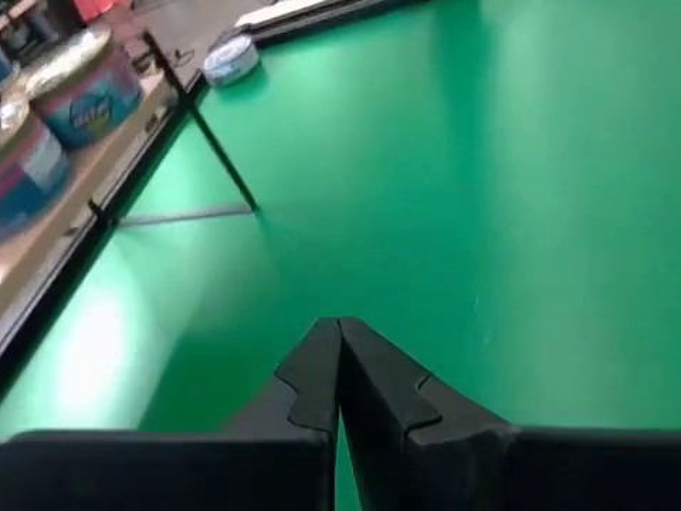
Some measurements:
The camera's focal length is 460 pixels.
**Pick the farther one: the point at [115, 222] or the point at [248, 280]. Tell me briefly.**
That would be the point at [115, 222].

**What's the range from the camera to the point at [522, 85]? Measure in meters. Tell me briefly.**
The point at [522, 85] sits about 0.420 metres away.

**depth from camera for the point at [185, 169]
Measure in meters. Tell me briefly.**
Maybe 0.537 metres.

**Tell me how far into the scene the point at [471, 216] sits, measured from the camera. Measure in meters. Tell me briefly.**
0.340 metres, roughly.

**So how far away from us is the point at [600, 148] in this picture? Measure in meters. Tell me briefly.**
Somewhere near 0.342 metres.

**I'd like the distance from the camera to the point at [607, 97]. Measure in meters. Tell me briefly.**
Looks like 0.375 metres.

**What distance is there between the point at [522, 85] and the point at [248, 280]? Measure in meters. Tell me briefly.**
About 0.294 metres apart.

